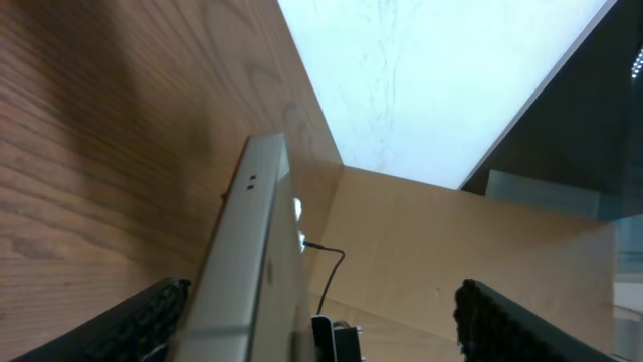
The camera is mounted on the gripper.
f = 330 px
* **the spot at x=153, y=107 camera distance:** 275 mm
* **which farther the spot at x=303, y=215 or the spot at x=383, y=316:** the spot at x=383, y=316
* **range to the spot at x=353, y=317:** 920 mm
